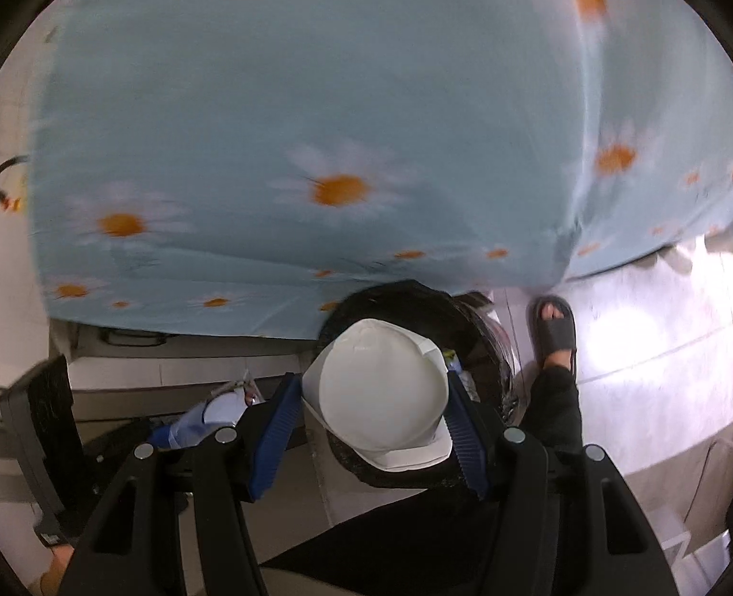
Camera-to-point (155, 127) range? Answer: 56 millimetres
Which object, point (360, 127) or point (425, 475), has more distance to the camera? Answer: point (425, 475)
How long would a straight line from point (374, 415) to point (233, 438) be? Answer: 48 millimetres
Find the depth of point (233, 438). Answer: 70 millimetres
